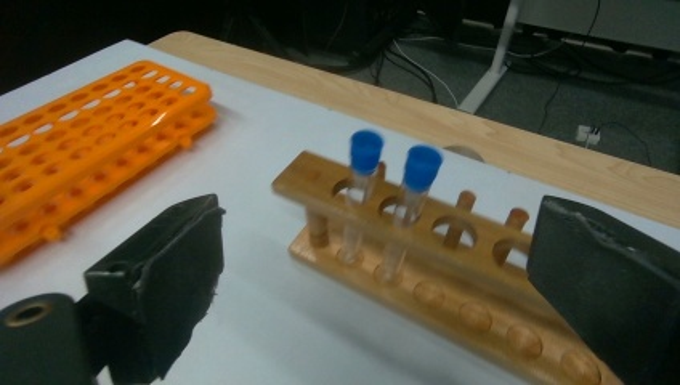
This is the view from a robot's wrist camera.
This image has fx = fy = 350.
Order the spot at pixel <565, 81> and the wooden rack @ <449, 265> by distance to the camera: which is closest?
Between the spot at pixel <565, 81> and the wooden rack @ <449, 265>, the lens is nearest to the wooden rack @ <449, 265>.

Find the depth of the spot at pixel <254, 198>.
The spot at pixel <254, 198> sits 314mm from the camera.

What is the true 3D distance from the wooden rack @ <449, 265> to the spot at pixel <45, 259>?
The vector from the wooden rack @ <449, 265> to the spot at pixel <45, 259> has a length of 312mm.

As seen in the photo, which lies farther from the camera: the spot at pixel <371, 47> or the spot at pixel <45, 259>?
Out of the spot at pixel <371, 47> and the spot at pixel <45, 259>, the one further from the camera is the spot at pixel <371, 47>.

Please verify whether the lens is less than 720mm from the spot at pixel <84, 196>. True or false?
True.

